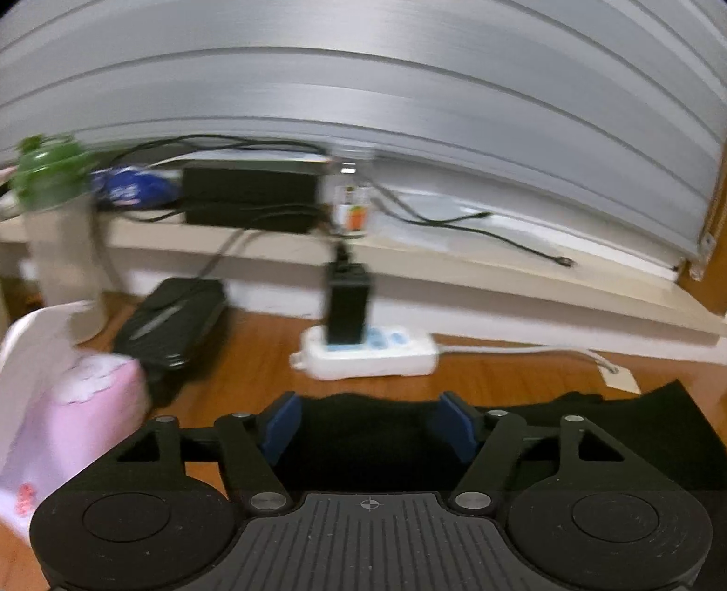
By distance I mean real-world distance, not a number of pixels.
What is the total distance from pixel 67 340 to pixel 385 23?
40.5cm

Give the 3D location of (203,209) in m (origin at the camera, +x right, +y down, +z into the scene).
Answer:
(-0.146, -0.080, 0.295)

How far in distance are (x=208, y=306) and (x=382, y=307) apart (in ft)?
0.618

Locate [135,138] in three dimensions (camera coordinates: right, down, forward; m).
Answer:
(-0.279, -0.198, 0.337)

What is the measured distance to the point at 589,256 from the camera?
0.440 m

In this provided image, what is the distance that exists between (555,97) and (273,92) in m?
0.327

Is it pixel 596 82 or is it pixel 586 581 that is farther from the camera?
pixel 596 82

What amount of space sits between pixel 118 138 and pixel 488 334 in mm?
531

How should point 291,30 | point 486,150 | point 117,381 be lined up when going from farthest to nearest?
point 486,150, point 291,30, point 117,381

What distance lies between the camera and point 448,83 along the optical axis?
1.090 ft

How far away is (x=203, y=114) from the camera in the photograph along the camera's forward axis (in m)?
0.338

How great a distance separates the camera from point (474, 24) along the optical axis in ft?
0.963

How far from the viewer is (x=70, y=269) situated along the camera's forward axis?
24.6 cm

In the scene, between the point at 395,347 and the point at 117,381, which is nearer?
the point at 117,381

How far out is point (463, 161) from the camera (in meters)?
0.372

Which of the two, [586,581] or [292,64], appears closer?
[586,581]

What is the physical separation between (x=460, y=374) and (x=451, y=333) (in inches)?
2.81

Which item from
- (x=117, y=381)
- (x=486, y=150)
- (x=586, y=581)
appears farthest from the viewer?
(x=486, y=150)

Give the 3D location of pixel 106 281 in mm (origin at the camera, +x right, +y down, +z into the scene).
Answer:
(-329, -24, 367)

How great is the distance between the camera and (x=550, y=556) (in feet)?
0.135

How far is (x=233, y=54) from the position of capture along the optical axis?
307mm

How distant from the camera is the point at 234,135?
0.344 m

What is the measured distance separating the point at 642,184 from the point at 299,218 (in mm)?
479
